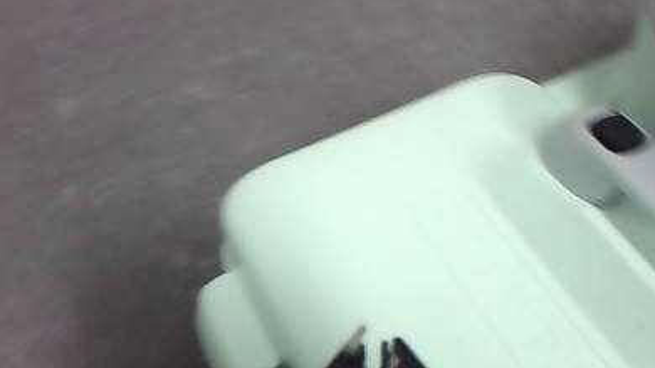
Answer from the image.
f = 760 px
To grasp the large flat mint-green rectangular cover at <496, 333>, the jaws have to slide right.
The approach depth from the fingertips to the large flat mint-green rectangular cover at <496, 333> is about 5.1 inches.
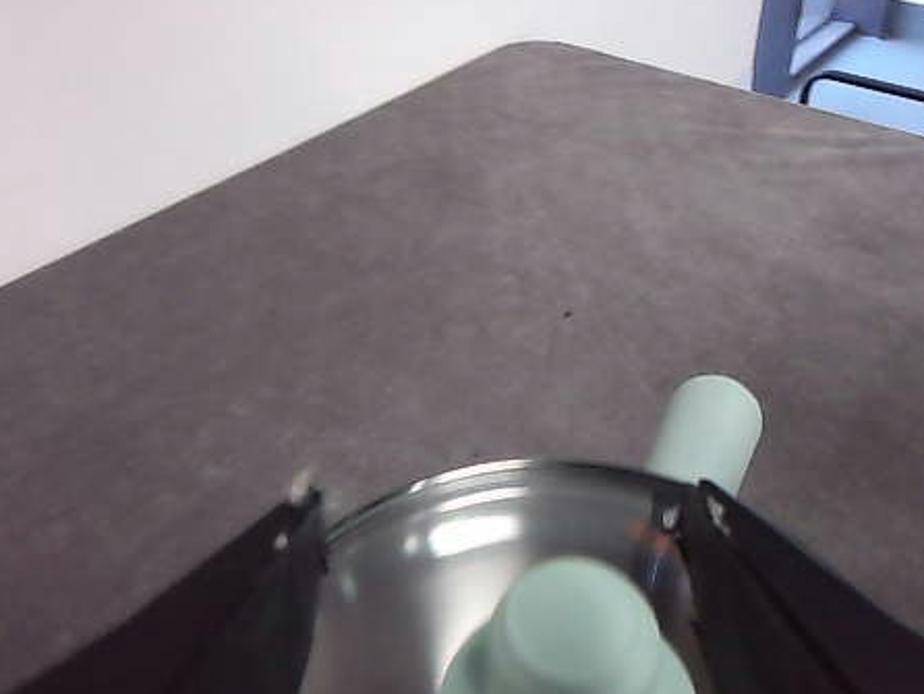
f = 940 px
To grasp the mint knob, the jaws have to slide right.
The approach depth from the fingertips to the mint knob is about 0.4 inches.
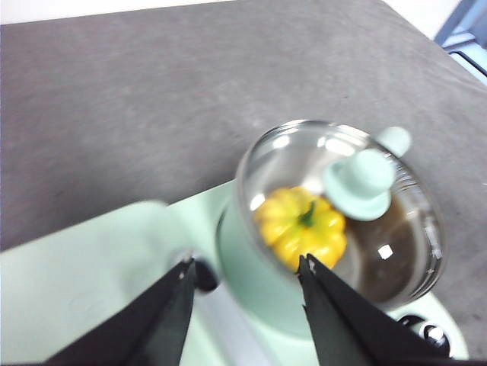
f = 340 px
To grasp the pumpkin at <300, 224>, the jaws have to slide right.
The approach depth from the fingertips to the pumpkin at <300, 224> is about 4.9 inches.
